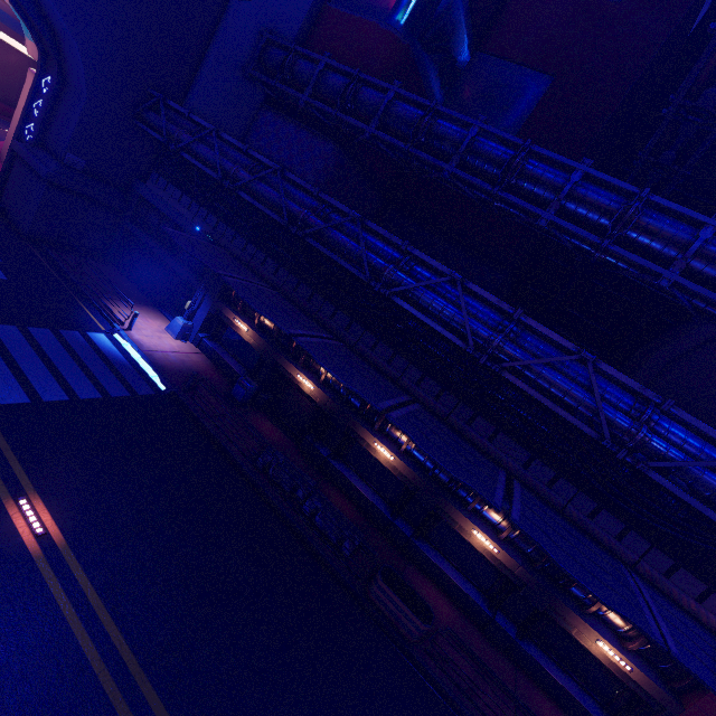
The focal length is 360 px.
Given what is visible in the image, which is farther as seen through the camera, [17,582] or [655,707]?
[655,707]

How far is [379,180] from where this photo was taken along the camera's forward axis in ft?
87.9

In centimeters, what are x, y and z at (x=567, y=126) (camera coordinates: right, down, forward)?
(1386, -1527, 2366)

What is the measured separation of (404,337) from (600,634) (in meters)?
12.9

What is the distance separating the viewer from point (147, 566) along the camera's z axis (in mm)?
9078

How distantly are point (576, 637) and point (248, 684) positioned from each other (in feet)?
37.5

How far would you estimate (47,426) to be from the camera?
1087 cm

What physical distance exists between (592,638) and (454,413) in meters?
8.78

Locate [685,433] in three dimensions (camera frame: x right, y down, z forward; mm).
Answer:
(10390, 2398, 11367)

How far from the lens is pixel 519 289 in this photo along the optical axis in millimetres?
33281

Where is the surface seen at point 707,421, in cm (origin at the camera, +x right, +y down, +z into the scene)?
(1784, 323, 1827)

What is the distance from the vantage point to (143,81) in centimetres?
2050

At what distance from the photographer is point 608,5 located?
22.9 metres

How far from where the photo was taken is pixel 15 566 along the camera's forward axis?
7578 millimetres

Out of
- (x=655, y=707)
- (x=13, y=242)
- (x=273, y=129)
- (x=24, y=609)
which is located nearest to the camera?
(x=24, y=609)

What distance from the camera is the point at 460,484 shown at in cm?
1452

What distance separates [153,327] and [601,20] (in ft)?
111

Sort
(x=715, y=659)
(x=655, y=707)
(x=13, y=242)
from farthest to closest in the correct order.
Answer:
(x=13, y=242) → (x=655, y=707) → (x=715, y=659)

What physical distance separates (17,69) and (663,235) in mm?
67829

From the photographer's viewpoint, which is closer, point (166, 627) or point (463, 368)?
point (166, 627)

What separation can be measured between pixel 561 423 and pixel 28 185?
2972cm

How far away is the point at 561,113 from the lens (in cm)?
2383

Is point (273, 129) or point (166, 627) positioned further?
point (273, 129)
